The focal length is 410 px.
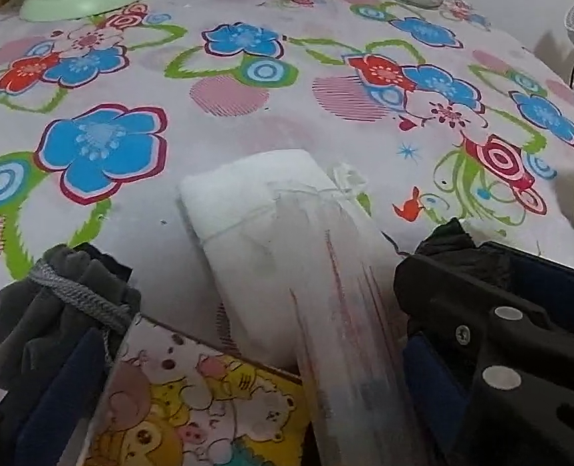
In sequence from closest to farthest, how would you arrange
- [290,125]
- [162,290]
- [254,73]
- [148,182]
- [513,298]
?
[513,298], [162,290], [148,182], [290,125], [254,73]

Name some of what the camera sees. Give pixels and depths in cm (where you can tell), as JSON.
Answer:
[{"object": "grey drawstring pouch", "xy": [62, 310], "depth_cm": 11.5}, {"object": "cartoon-printed tissue pack", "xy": [208, 443], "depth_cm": 9.3}, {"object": "white soft pack", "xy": [248, 204], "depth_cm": 16.3}, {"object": "clear plastic wrapper", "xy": [354, 350]}]

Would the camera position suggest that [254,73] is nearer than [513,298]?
No

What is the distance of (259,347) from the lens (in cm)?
14.6

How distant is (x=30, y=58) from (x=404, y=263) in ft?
1.148

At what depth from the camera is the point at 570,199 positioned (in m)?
0.236

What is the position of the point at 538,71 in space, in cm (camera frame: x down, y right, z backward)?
(-18.5, 30.3, -39.2)

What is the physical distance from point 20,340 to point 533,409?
0.134 metres

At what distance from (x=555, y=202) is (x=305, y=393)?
8.81 inches

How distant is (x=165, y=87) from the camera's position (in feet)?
0.865

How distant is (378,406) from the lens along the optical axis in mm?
102

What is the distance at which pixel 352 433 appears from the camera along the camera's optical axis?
0.317ft

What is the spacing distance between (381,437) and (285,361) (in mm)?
53

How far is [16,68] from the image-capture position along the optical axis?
0.276m

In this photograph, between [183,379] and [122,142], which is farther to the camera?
[122,142]

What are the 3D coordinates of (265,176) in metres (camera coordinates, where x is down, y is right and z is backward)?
(-0.024, -0.009, -0.173)

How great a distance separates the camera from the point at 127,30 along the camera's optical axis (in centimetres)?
33.1

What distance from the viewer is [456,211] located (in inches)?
8.31
